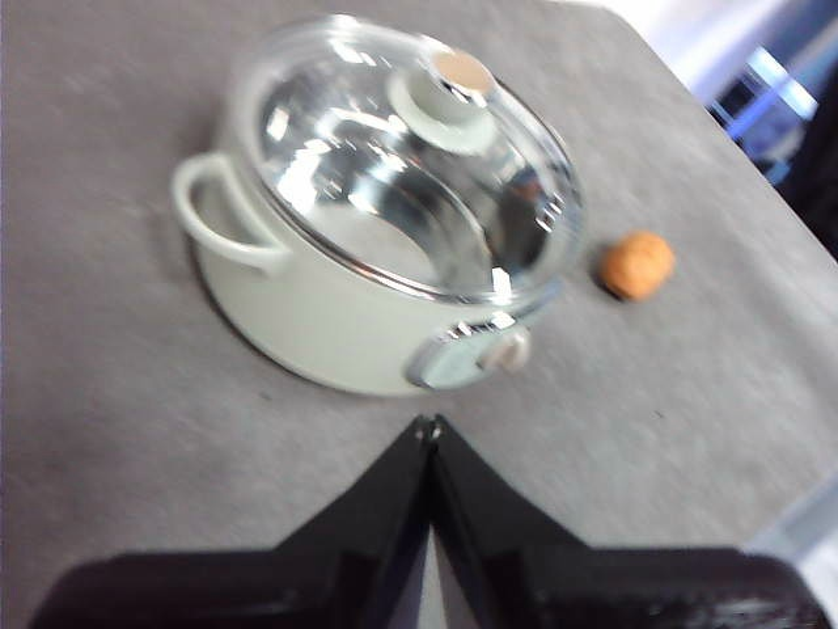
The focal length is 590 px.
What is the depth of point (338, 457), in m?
0.394
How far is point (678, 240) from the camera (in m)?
0.718
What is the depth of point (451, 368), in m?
0.371
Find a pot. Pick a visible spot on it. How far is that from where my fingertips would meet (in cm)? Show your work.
Where the fingertips would meet: at (428, 435), depth ≈ 13.3 cm
Pot: at (380, 212), depth ≈ 51.0 cm
Ahead = object depth - fingertip depth = 51.0 - 13.3 = 37.7 cm
Right of the fingertips ≈ -4.2 cm
Down from the fingertips ≈ -11.5 cm
Distance = √(ahead² + right² + down²) = √(37.7² + (-4.2)² + (-11.5)²) = 39.6 cm
